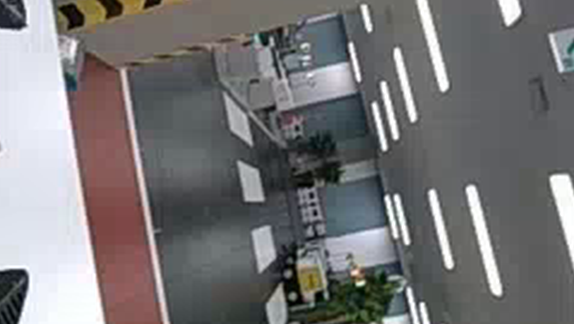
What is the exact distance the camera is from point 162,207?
11.139 ft

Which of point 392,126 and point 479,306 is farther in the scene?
point 392,126

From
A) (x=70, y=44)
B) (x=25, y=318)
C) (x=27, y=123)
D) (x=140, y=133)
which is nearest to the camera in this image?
(x=25, y=318)

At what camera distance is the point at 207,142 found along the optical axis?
5.254 metres

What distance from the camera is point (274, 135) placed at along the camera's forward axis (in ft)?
34.974

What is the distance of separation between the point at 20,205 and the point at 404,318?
10968mm

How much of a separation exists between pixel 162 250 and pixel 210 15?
149.9cm

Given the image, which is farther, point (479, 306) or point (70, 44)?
point (479, 306)

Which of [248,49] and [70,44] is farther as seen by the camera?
[248,49]

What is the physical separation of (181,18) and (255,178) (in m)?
5.674

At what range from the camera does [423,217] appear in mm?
9005

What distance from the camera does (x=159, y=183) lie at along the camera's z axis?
3423 millimetres

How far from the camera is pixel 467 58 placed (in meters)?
5.376

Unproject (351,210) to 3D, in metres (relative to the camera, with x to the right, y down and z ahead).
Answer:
(1.246, 0.947, 10.599)

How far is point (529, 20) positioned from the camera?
3820 mm

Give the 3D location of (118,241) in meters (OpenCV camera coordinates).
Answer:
(-0.850, 0.400, 2.561)

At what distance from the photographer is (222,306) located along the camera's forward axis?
4.430 m

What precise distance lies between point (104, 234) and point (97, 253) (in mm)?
138

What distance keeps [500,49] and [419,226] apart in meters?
5.100

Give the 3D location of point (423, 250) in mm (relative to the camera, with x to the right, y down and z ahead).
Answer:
(2284, 1503, 9203)

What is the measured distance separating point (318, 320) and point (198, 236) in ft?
15.546

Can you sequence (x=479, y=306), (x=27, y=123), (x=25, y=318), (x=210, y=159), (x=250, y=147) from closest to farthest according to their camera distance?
(x=25, y=318) → (x=27, y=123) → (x=210, y=159) → (x=479, y=306) → (x=250, y=147)

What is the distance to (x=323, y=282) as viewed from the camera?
28.158 feet
